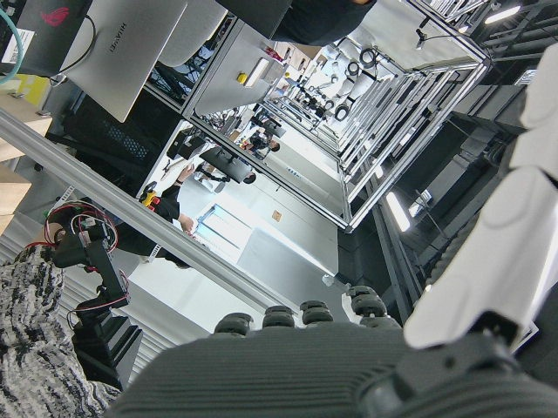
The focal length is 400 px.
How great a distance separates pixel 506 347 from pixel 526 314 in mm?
11

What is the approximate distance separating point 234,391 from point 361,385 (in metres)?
0.039

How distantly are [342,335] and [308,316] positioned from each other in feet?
0.320

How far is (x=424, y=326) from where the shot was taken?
132 millimetres

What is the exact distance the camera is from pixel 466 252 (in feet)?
0.441

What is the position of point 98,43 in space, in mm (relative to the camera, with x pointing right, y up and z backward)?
(-425, 394, -941)

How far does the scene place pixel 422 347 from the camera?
13.0 cm

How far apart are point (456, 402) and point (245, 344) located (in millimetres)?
70

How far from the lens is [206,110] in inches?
101.10

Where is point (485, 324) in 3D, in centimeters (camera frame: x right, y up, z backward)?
(6.2, -3.4, -12.2)

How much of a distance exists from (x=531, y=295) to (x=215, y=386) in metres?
0.100

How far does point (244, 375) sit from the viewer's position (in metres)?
0.129

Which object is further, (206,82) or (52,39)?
(206,82)

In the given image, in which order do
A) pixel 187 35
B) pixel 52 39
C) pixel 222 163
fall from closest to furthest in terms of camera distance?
pixel 52 39
pixel 187 35
pixel 222 163

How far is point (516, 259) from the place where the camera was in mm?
121

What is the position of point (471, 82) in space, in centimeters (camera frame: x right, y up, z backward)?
(98.9, 67.3, -209.3)

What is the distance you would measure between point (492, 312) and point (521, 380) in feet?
0.069

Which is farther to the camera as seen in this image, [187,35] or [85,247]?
[187,35]

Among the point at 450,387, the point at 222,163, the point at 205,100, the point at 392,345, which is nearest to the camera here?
the point at 450,387

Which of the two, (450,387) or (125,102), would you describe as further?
(125,102)

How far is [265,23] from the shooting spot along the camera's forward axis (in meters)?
0.769

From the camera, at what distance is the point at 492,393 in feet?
0.341

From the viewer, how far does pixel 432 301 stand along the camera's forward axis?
0.134 metres
